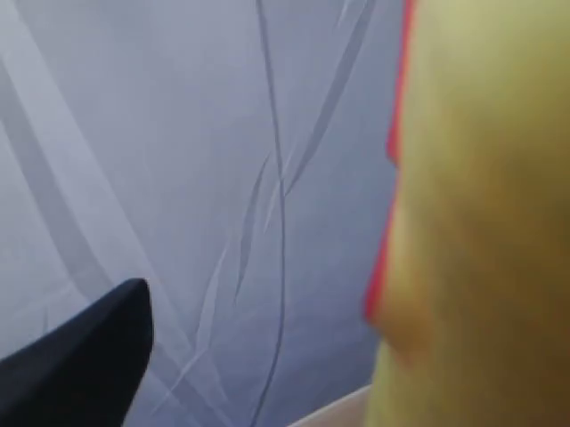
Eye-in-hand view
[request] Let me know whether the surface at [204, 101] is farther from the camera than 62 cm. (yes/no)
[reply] no
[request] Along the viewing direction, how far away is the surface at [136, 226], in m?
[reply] 0.317 m
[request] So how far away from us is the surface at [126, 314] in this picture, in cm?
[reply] 10.1 cm
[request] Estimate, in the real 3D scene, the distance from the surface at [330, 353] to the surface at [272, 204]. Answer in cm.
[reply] 16.5 cm
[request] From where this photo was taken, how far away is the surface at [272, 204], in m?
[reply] 0.336 m
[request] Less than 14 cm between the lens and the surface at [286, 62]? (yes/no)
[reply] no
